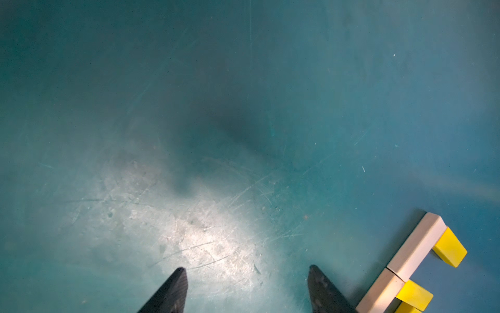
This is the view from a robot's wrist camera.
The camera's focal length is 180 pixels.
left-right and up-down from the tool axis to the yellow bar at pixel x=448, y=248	27.8 cm to the right / 12.5 cm down
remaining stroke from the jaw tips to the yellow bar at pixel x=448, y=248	10.1 cm
